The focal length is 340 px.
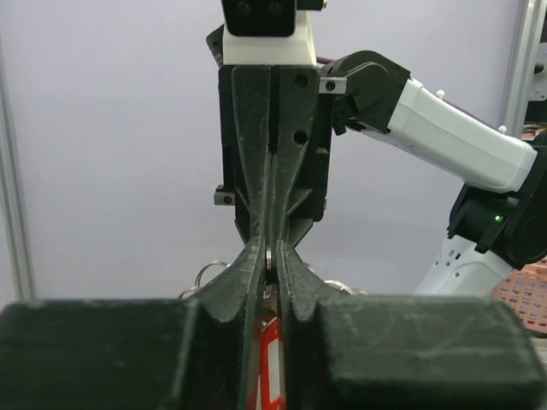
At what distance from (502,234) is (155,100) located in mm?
630

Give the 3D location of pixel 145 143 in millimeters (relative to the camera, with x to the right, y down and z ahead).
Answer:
(-267, -132, 696)

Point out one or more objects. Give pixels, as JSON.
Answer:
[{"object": "red tag", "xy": [272, 363]}]

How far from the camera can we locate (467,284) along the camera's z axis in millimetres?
372

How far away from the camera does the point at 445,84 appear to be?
2.092ft

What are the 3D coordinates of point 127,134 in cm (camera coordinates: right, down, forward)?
(-30.4, -15.0, 69.5)

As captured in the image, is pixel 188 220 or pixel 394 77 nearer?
pixel 394 77

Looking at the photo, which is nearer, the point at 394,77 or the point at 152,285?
the point at 394,77

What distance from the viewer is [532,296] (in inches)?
28.39

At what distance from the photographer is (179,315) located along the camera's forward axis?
0.039m

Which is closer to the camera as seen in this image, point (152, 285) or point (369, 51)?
point (369, 51)

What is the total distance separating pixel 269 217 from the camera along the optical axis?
0.170 metres

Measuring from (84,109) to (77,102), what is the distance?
0.067 ft

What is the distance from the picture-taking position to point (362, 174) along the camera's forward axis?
0.679 m

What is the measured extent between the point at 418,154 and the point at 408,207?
383 millimetres

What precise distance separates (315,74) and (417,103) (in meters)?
0.154

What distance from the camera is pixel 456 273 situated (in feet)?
1.246

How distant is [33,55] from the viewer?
2.207 ft
